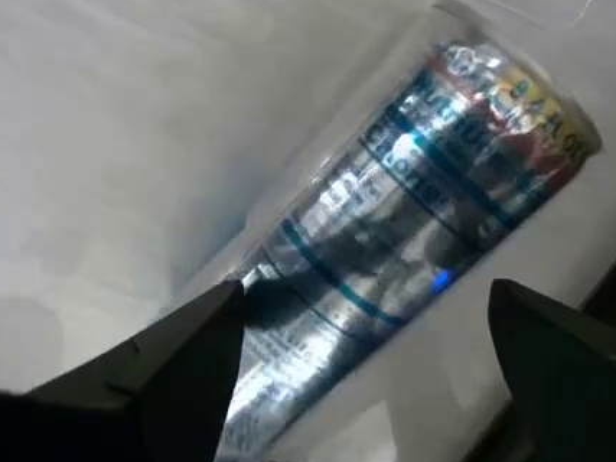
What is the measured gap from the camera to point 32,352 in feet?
0.603

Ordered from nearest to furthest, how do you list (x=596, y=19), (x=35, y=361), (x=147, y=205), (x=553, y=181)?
(x=553, y=181)
(x=596, y=19)
(x=147, y=205)
(x=35, y=361)

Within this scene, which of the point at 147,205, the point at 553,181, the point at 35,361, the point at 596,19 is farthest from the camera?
the point at 35,361

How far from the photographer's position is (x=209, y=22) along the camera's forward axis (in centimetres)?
12.8

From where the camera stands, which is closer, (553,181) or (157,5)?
(553,181)

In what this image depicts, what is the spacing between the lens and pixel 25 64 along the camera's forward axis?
0.134 meters

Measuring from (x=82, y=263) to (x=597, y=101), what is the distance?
175mm

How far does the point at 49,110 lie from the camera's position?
0.461ft

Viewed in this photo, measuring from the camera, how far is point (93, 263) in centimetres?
16.5

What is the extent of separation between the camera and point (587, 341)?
72mm

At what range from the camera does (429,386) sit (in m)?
0.189

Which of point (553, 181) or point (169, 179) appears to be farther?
point (169, 179)

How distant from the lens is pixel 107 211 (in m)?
0.155

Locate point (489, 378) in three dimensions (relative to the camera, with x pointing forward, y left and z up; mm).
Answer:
(187, -74, -60)

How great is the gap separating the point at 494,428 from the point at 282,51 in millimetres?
176

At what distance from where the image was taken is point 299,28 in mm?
128

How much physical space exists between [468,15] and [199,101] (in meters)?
0.080

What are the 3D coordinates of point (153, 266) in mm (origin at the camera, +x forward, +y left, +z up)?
(165, 53, -12)

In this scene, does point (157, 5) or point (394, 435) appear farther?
point (394, 435)

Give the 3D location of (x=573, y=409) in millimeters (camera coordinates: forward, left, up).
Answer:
(77, -45, -30)

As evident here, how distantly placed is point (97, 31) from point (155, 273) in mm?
79

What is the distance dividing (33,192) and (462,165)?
0.437ft
